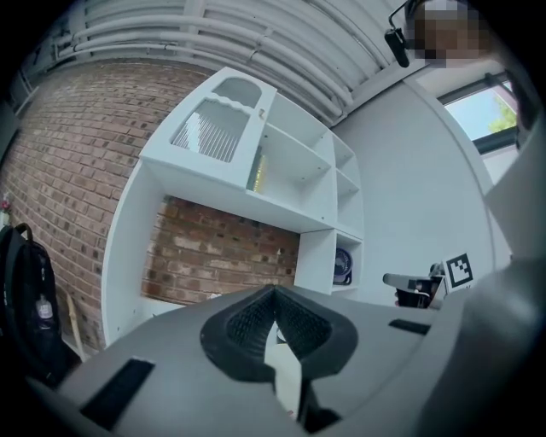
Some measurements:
range offset the point at (283, 195) behind the point at (212, 262) = 17.4 centimeters
distance from camera to the point at (171, 191) = 43.2 centimeters
larger camera distance the point at (250, 179) or the point at (376, 258) = the point at (376, 258)
estimated depth of the point at (277, 168) = 71.5 centimeters
the point at (303, 133) observed depth = 77.6 centimeters
